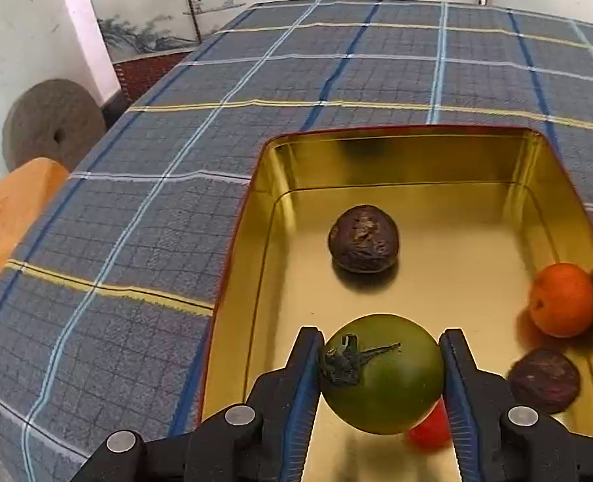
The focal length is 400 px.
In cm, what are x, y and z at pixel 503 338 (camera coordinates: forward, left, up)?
(18.3, -10.5, -5.1)

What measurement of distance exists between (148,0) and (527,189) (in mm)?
1493

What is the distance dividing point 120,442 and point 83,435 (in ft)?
0.531

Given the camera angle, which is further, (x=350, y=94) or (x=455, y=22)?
(x=455, y=22)

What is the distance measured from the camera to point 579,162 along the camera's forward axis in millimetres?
252

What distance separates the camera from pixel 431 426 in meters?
0.145

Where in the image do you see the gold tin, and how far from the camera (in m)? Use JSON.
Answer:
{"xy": [515, 158], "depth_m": 0.226}

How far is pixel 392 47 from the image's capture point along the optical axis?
42.0 cm

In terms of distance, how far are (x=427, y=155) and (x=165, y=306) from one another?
18.8 centimetres

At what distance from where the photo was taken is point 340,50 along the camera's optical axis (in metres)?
0.430

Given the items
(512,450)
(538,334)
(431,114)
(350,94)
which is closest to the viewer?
(512,450)

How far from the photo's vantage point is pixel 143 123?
0.395 metres

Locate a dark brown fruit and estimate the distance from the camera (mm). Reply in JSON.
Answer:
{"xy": [362, 240], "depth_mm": 210}

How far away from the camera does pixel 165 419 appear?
0.622ft

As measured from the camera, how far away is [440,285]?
0.211 m

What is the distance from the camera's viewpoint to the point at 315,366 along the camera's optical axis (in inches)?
4.17

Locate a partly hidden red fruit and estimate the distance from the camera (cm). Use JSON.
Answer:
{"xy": [430, 429], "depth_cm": 14.5}

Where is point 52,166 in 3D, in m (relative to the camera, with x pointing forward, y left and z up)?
(0.733, 0.528, 0.150)

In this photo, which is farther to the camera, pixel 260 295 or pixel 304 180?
pixel 304 180

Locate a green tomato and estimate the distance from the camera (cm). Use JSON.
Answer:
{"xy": [382, 384], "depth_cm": 9.8}

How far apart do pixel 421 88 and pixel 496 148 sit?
0.149 m
